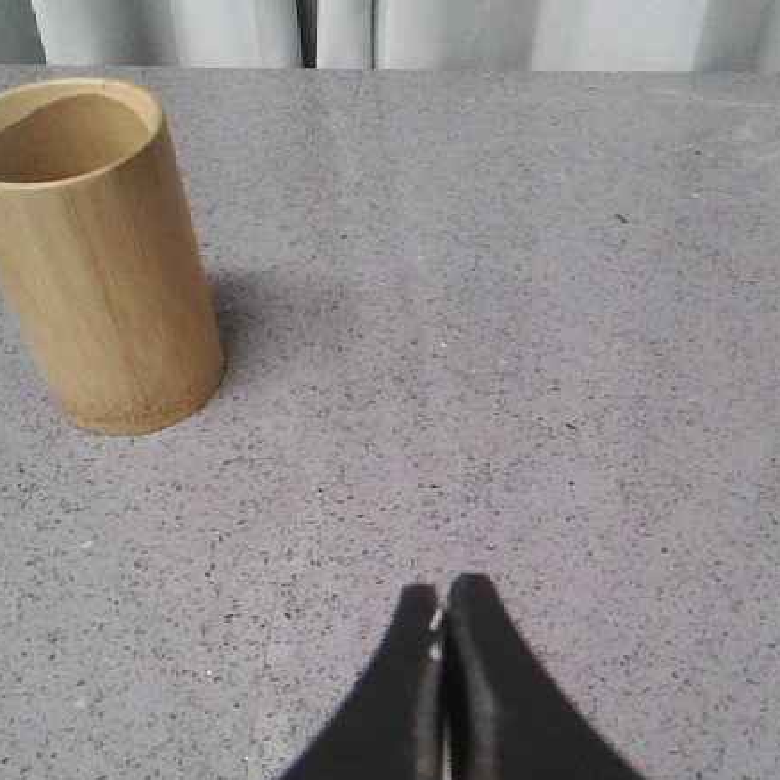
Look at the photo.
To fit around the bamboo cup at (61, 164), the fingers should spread 3 in.
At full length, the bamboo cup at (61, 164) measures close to 6 in.
